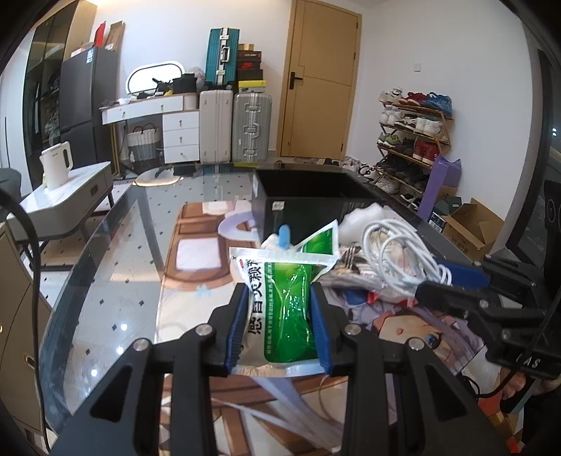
[request] depth from camera for point (110, 322)
Use millimetres.
[reply] Maybe 157 mm.
[request] Depth estimate for point (396, 269), please. Use millimetres.
[reply] Maybe 135 mm.
[request] is the camera less than 1000 mm away from point (366, 165)
Answer yes or no.
[reply] No
[request] If I'm looking through this camera, how far away is point (399, 69), in millimetres?
[reply] Point (399, 69) sits about 1433 mm away.
[request] How far from the camera would you say point (308, 132) is, in millimetres?
[reply] Estimated at 2426 mm.
